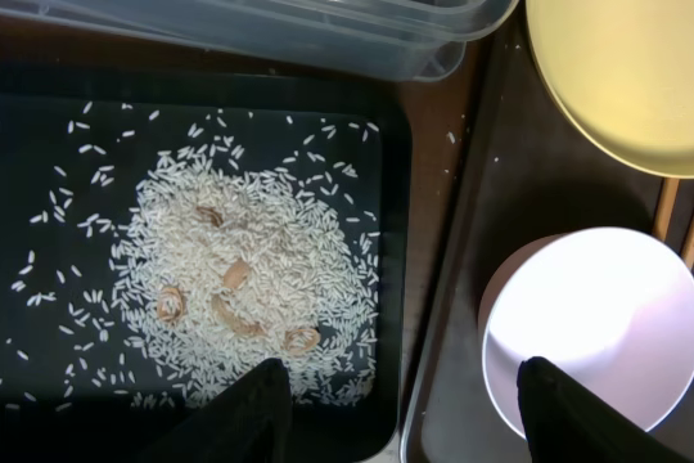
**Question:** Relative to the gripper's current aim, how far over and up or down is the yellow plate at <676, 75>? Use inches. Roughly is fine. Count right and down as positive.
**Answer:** +6, -2

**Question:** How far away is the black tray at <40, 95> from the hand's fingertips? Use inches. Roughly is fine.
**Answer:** 9

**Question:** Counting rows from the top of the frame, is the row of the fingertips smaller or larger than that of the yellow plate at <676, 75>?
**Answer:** larger

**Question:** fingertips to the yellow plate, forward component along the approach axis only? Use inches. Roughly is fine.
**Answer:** 7

